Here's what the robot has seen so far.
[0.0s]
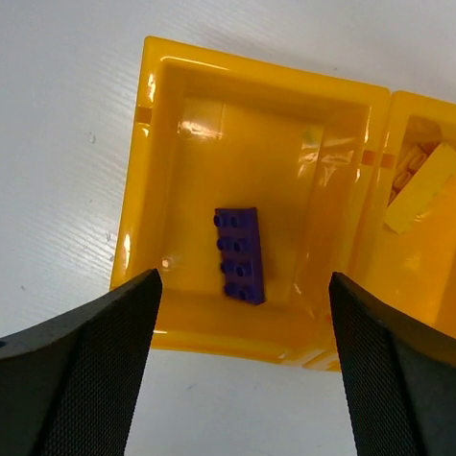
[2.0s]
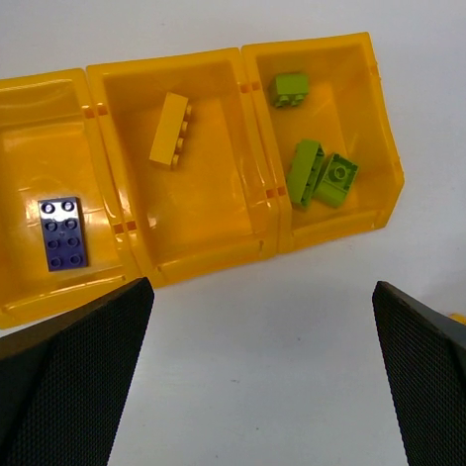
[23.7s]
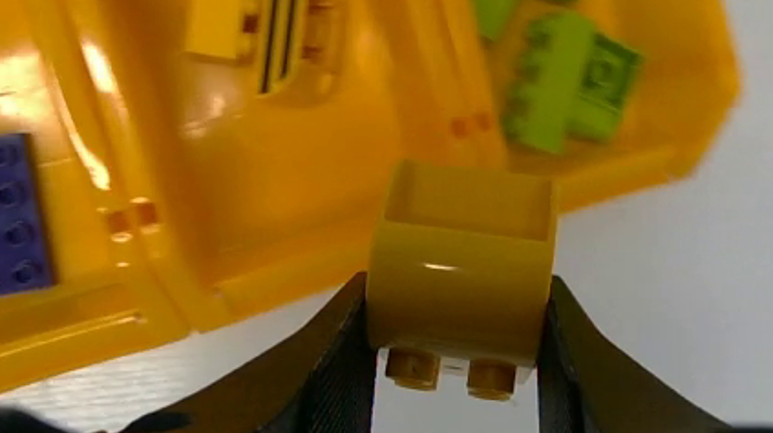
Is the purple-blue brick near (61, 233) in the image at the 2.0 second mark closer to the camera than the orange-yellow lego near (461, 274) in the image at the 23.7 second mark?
no
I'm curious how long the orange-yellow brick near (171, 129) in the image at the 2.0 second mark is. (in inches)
2.5 inches
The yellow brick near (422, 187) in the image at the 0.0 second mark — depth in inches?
9.3 inches
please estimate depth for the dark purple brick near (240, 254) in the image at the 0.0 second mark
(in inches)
9.8 inches
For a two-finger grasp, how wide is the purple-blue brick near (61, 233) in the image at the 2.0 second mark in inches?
1.3 inches
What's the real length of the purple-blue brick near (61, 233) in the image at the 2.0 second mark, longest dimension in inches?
2.5 inches
